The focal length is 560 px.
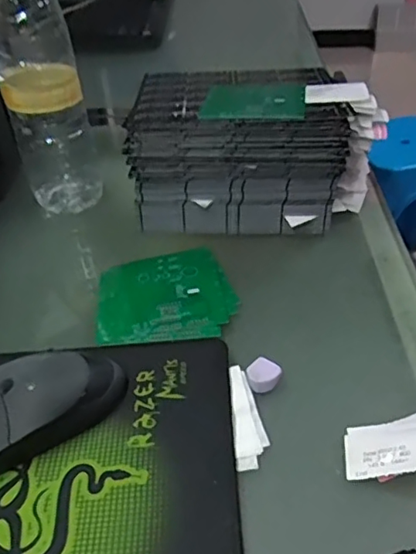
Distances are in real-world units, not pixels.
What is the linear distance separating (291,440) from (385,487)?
6.0 centimetres

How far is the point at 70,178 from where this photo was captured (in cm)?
56.0

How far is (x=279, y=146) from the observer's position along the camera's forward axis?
0.44 metres

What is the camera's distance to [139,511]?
280 millimetres

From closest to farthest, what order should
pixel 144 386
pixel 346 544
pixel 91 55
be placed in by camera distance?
pixel 346 544 < pixel 144 386 < pixel 91 55

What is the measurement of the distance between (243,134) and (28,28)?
0.18 m

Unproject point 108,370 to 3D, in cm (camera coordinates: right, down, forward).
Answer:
(-6.0, 5.8, 34.2)

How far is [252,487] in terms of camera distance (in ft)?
0.95

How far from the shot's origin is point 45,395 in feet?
1.01

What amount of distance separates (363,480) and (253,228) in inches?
10.19

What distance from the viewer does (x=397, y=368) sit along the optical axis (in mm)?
358

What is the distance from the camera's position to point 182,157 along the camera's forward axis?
1.496 feet

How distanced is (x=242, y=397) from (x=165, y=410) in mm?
47

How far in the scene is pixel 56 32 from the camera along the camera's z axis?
1.563 ft

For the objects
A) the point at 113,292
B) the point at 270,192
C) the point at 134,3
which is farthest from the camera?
the point at 134,3

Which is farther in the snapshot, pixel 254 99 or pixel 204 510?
pixel 254 99

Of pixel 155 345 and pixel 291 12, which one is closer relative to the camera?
pixel 155 345

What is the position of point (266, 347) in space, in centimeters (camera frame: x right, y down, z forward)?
(4.1, 4.9, 37.6)

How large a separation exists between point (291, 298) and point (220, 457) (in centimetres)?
15.9

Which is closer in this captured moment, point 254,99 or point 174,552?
point 174,552

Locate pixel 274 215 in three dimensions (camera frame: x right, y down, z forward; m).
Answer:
(0.058, -0.051, 0.481)

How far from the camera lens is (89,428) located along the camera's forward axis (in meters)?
0.33

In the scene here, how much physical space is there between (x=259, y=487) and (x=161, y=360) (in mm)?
114
